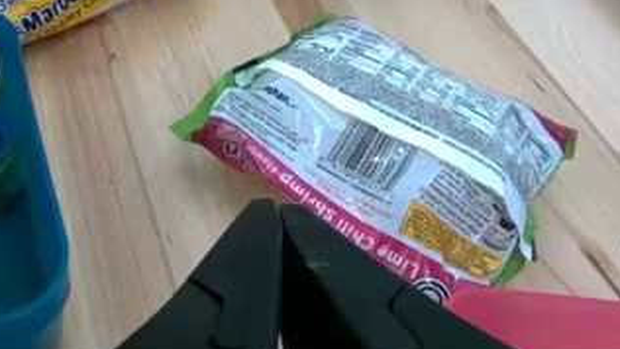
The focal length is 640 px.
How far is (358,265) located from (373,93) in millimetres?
194

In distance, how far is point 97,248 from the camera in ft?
0.82

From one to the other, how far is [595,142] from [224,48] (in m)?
0.19

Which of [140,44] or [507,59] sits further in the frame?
[507,59]

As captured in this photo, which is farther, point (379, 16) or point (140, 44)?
point (379, 16)

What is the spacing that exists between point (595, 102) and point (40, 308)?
0.30 meters

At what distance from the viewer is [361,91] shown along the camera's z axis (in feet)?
0.88

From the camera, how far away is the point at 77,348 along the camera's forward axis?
0.23 meters

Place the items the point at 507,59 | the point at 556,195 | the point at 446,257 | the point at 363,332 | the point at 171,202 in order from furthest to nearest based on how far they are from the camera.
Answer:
the point at 507,59 > the point at 556,195 > the point at 171,202 > the point at 446,257 > the point at 363,332

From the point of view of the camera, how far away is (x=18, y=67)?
0.21 meters

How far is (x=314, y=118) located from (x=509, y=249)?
89mm

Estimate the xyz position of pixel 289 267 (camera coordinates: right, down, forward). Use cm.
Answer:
(-0.3, 1.2, 8.7)

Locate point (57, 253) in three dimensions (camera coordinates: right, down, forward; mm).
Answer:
(-74, 23, 181)

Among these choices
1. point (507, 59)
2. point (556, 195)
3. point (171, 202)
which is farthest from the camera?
point (507, 59)

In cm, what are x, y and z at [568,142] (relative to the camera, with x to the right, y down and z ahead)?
(11.3, -1.5, 30.3)

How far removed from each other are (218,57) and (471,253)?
0.16 m

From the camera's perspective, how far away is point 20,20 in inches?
10.86

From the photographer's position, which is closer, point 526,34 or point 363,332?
point 363,332

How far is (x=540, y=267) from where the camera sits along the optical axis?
291 millimetres

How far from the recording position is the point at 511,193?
256 millimetres

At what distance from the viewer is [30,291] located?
233mm

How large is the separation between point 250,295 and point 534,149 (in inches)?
9.41

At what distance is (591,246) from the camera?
0.30m
